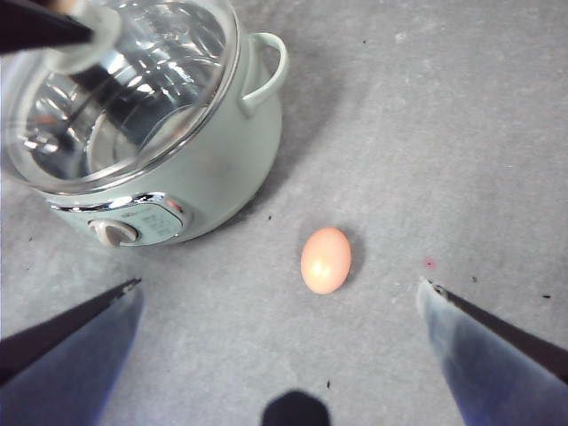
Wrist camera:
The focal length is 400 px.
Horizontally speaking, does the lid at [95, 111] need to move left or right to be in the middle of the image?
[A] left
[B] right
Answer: B
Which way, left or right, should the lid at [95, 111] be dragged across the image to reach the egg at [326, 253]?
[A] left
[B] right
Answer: B
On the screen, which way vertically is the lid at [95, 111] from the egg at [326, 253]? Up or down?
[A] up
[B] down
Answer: A
